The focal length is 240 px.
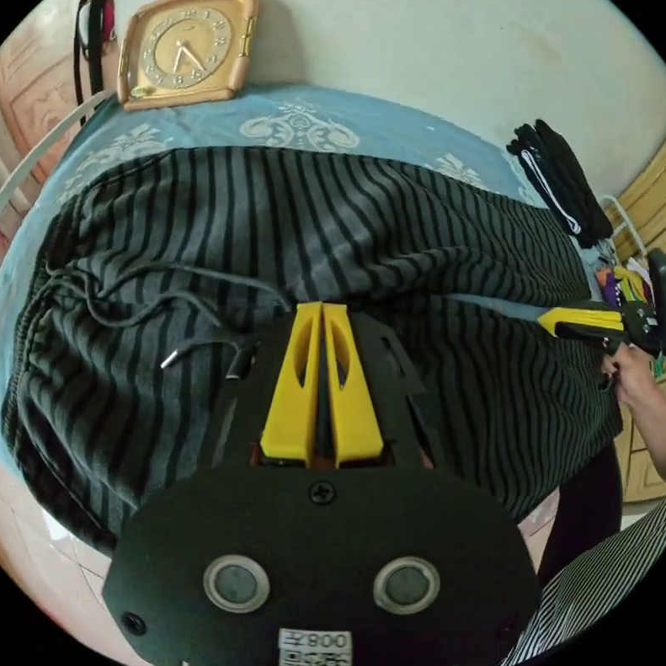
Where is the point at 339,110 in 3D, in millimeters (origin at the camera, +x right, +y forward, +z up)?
(24, 430, 555)

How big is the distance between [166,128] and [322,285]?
54.3 centimetres

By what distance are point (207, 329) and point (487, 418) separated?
0.303 meters

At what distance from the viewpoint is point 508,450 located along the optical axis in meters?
0.220

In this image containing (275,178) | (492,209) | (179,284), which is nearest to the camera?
(179,284)

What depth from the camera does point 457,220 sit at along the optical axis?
0.345 metres

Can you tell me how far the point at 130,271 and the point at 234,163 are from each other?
20.7 cm

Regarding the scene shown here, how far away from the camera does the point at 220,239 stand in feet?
0.764

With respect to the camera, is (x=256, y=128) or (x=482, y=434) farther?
(x=256, y=128)

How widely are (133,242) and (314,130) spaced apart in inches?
16.37

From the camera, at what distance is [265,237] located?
247 mm

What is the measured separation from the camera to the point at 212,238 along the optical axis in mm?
231

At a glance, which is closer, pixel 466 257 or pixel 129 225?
pixel 129 225

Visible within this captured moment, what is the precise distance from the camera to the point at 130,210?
205mm

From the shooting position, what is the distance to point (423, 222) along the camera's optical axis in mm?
320

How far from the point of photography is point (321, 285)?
234 mm

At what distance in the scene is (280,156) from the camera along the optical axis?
288 mm

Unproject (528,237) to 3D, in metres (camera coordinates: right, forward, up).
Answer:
(0.472, 0.422, 0.217)

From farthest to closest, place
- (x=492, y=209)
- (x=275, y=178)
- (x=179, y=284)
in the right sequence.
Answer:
(x=492, y=209) > (x=275, y=178) > (x=179, y=284)

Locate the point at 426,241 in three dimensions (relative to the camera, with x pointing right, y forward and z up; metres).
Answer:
(0.138, 0.315, 0.132)

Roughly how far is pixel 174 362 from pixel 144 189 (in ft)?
0.808

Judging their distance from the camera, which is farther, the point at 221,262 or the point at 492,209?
the point at 492,209

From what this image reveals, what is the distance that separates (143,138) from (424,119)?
79.7 cm
